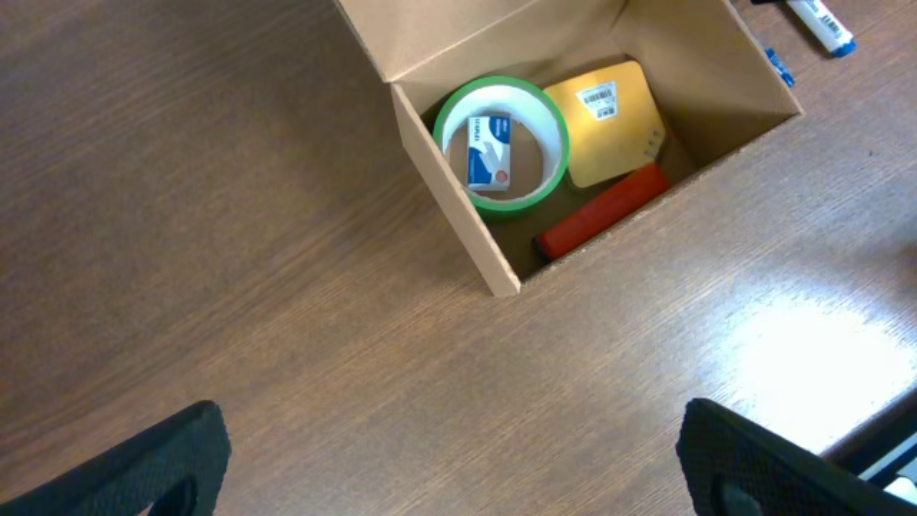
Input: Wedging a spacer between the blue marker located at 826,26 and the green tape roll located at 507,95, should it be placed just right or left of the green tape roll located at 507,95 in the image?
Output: Right
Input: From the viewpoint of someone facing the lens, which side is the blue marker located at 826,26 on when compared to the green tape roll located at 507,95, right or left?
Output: Left
